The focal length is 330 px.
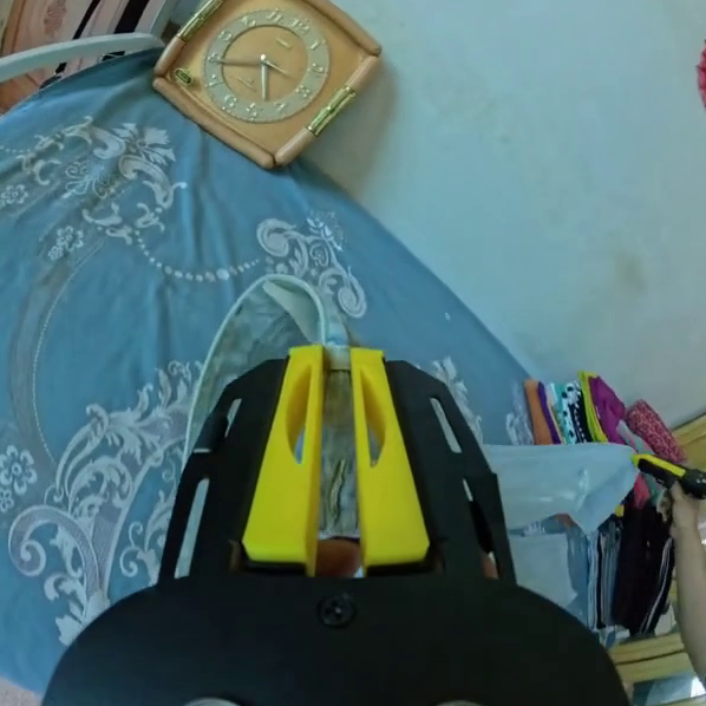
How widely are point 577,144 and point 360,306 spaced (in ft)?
2.071

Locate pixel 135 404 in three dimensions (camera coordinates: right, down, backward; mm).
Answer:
(-207, 48, -272)

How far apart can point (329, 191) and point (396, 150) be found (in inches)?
7.04

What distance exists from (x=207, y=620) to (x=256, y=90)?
2.468ft

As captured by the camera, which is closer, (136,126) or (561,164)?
(136,126)

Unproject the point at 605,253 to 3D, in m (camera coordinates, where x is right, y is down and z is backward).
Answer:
(0.687, -0.272, -0.733)

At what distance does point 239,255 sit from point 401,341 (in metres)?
0.331

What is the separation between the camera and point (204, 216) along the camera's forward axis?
433 millimetres

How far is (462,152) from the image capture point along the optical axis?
0.648m

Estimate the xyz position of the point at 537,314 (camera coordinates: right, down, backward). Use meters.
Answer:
(0.558, -0.117, -0.915)

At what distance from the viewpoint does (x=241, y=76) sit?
1.630 feet

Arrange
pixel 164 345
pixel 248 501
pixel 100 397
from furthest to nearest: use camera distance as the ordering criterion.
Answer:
pixel 164 345
pixel 100 397
pixel 248 501

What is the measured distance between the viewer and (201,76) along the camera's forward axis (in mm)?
478

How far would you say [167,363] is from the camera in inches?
12.29

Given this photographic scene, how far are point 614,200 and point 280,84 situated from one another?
80.9 centimetres

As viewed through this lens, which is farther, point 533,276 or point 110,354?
point 533,276

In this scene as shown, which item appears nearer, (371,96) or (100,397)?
(100,397)

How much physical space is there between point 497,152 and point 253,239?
1.877ft

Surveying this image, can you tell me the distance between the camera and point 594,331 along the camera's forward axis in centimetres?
91.2

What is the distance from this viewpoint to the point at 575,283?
819 millimetres

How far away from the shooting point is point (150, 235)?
0.358 m

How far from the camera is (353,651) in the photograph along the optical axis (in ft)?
0.131

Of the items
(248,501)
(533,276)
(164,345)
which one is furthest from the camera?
(533,276)
